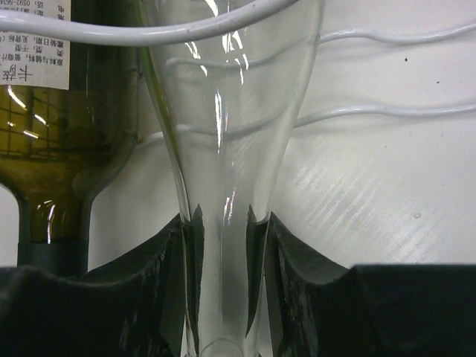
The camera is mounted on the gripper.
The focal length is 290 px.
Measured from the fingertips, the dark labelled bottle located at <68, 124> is 0.083 m away.
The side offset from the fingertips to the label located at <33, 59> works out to 0.072 m to the left.
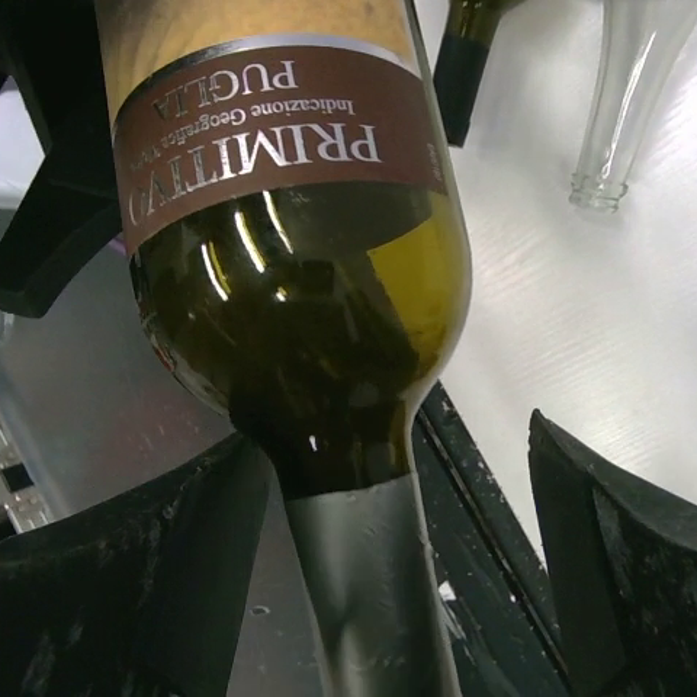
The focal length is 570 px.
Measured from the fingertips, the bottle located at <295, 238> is 0.067 m away.
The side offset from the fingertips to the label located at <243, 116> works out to 0.025 m to the left.
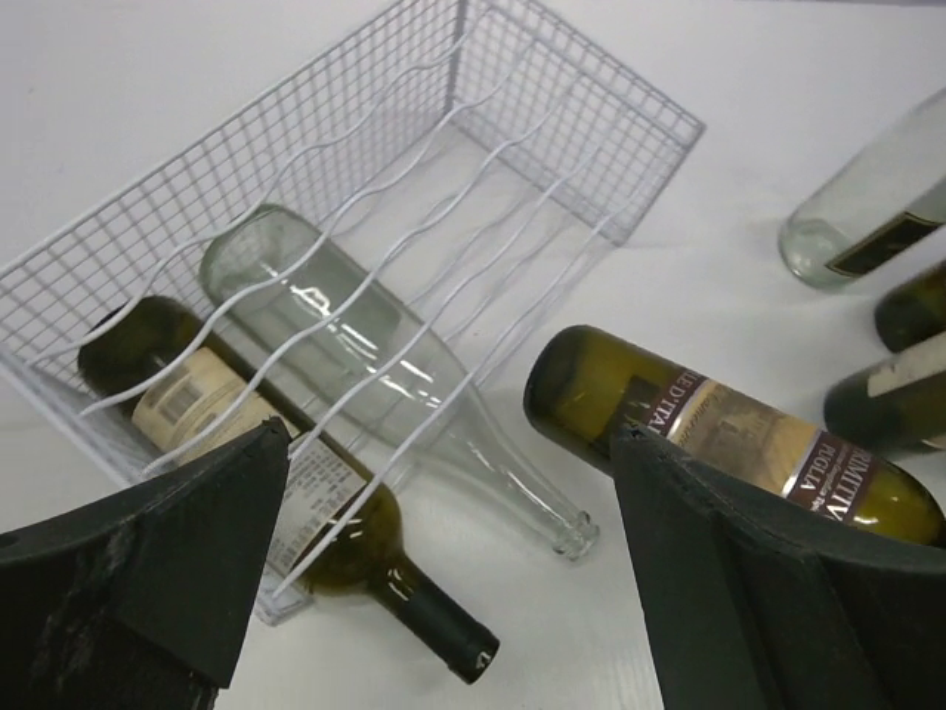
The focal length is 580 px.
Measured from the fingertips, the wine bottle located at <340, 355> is 0.219 m away.
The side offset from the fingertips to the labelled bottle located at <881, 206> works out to 0.304 m to the right.
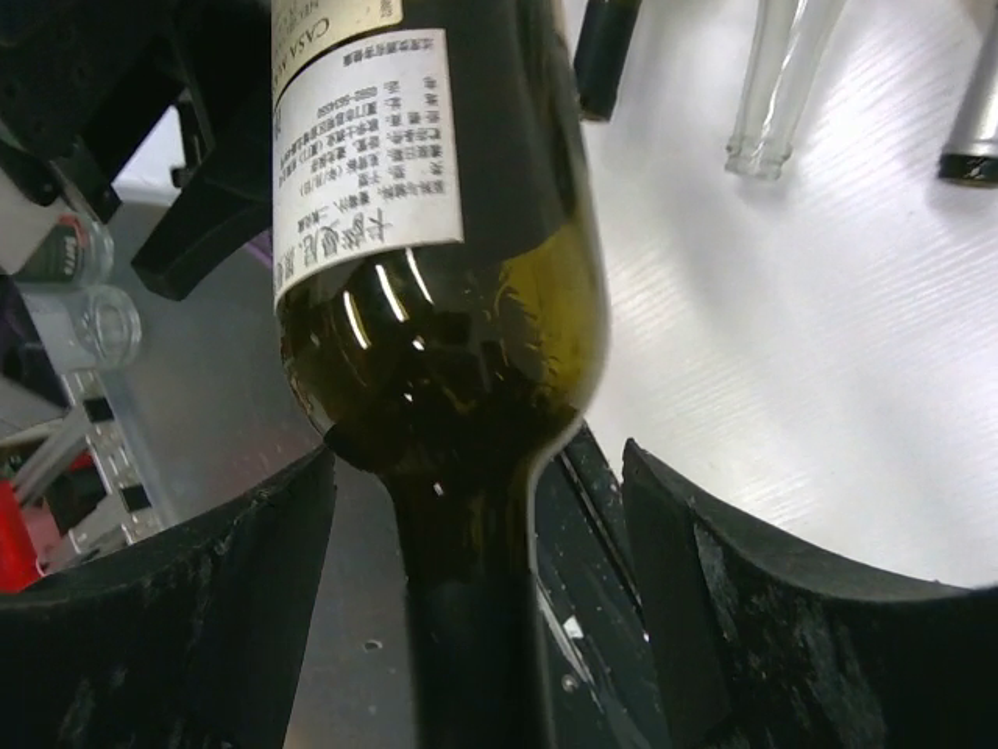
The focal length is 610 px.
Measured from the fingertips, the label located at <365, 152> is 0.074 m away.
